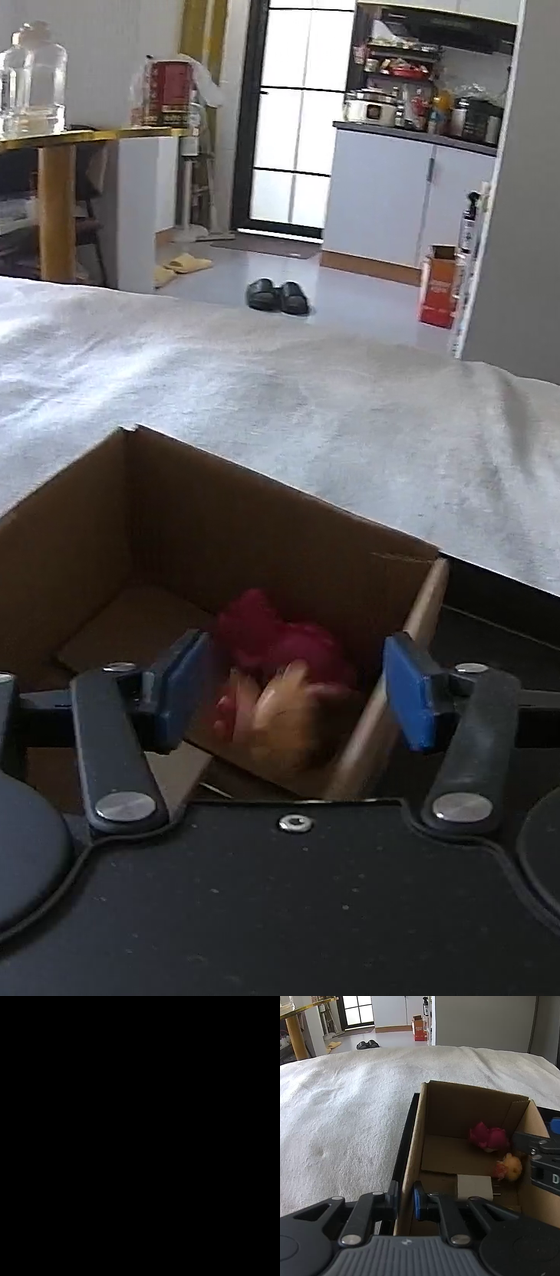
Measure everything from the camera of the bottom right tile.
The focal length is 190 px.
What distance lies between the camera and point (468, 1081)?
42.4cm

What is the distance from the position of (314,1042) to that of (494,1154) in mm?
1694

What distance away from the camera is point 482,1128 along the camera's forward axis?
22.9 centimetres

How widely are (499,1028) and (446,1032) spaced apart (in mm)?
450

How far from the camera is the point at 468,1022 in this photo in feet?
4.019

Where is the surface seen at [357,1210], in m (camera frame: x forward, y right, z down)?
(0.077, -0.028, 0.034)

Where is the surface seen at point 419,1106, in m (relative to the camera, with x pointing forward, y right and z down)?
(0.180, 0.000, -0.029)

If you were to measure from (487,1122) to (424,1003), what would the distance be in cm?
165.6

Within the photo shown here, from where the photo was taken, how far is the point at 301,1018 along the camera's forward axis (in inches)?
39.54

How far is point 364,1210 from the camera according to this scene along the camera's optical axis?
0.252 feet

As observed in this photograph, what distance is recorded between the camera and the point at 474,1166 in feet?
0.765

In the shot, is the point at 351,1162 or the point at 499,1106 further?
the point at 351,1162

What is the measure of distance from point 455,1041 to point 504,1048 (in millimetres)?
446

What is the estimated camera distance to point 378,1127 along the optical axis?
0.982 feet

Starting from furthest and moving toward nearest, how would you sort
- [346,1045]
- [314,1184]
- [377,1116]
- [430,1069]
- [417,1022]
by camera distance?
[346,1045], [417,1022], [430,1069], [377,1116], [314,1184]

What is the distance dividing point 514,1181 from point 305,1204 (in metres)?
0.278

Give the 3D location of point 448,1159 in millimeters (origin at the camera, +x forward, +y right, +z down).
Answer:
(240, 37, 30)

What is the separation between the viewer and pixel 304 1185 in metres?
0.217

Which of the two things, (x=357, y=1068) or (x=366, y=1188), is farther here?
(x=357, y=1068)

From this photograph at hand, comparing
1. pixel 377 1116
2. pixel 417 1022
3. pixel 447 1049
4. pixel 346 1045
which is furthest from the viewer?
pixel 346 1045

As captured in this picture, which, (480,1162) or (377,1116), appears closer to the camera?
(480,1162)

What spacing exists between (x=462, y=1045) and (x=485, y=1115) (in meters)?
1.383

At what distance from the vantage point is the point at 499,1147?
231mm
